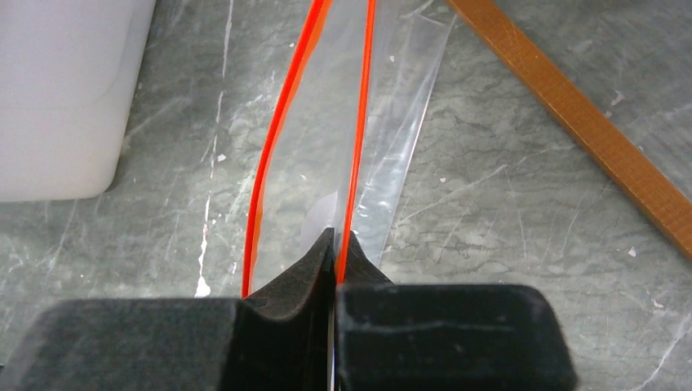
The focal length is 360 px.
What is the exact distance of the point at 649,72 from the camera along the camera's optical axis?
238mm

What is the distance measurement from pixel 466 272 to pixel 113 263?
347mm

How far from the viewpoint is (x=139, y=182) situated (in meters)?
0.36

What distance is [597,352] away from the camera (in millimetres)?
240

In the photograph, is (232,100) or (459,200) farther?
(232,100)

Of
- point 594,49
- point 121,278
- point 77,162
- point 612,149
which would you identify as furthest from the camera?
point 121,278

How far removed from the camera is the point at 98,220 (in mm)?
371

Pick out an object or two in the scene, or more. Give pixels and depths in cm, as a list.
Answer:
- rack (571,114): 23.1 cm

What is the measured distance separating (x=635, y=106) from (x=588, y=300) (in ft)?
0.45

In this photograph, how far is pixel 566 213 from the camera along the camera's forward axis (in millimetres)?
249

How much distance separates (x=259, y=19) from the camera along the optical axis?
0.33m

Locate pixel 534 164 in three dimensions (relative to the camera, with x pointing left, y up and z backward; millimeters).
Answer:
(-133, 21, -257)

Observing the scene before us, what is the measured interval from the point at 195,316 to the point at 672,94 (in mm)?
315

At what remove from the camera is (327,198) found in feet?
0.99

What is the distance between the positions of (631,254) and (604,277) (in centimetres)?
2.3

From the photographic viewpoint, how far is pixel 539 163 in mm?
256

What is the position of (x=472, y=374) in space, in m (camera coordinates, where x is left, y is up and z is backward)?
(-0.010, -0.014, -0.028)

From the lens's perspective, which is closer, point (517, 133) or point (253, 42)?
point (517, 133)
